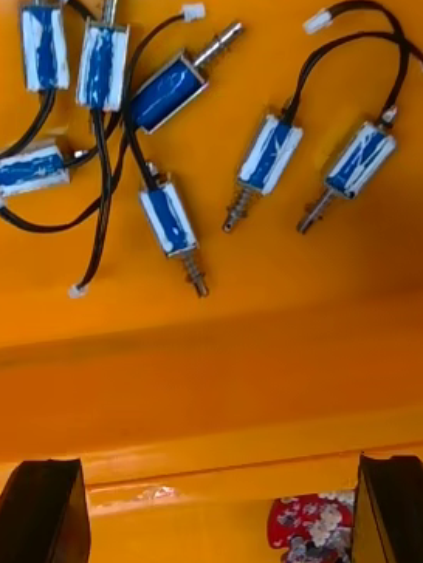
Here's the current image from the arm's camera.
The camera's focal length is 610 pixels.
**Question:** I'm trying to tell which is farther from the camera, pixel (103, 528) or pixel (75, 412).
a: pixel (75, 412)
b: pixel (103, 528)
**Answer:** b

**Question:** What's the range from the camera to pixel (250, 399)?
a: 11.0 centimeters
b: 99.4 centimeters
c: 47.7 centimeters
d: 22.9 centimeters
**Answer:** d

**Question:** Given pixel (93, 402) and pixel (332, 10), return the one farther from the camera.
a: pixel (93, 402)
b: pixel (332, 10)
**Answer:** a

